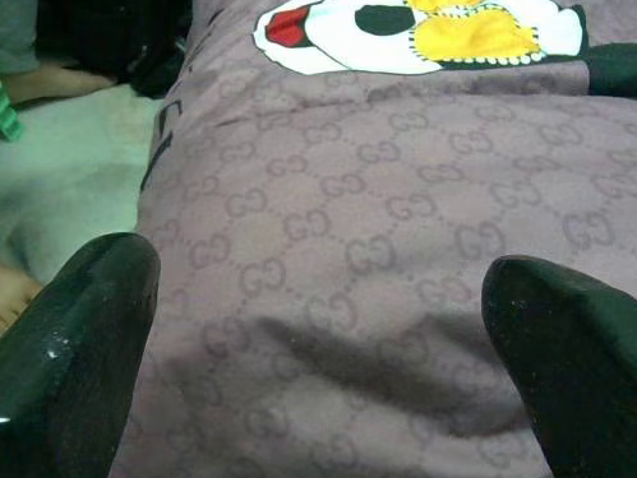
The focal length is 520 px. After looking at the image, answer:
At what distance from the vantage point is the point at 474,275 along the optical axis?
0.519 feet

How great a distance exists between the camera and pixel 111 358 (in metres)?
0.075

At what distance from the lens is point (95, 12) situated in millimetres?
908

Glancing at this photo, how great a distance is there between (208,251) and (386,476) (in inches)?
3.82

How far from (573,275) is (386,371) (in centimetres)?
8.4

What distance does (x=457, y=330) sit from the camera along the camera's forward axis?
0.154 m

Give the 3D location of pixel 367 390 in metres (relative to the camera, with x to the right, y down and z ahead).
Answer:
(0.015, 0.048, 0.163)

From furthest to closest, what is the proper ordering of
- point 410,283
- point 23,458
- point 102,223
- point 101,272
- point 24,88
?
point 24,88 > point 102,223 > point 410,283 > point 101,272 > point 23,458

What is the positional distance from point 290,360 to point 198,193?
80mm

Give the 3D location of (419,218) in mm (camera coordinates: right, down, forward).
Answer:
(32, -7, 171)

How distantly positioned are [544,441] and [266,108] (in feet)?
0.638

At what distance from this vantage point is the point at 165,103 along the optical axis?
31.8 cm

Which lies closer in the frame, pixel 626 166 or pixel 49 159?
pixel 626 166

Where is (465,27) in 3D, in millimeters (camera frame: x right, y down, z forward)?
(82, -120, 297)

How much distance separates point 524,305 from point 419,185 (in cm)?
9.7

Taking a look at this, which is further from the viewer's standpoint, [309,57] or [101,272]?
[309,57]

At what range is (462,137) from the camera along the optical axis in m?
0.204

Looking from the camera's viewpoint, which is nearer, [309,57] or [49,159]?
[309,57]

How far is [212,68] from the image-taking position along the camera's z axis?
0.949 ft

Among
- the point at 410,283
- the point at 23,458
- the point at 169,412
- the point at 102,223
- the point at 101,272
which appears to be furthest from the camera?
the point at 102,223

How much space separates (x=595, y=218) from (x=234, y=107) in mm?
164

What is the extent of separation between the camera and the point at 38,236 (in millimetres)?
767

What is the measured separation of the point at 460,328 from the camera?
0.506 ft
